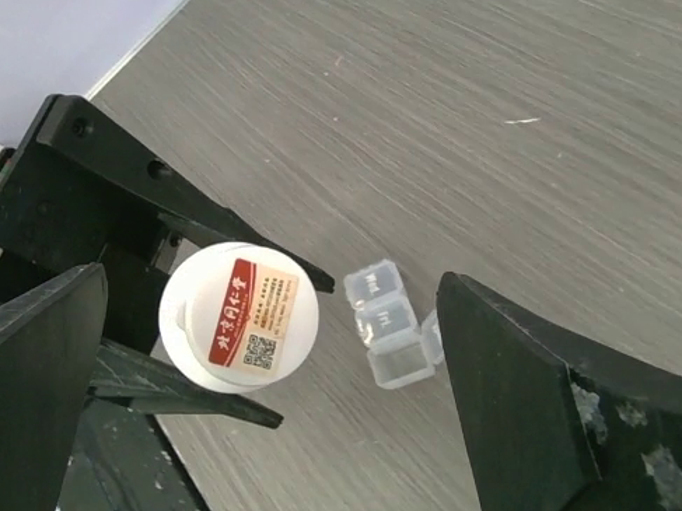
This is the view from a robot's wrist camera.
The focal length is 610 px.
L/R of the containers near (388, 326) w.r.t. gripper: right
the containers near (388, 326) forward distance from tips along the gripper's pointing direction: 12 cm
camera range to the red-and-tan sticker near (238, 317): 17 cm
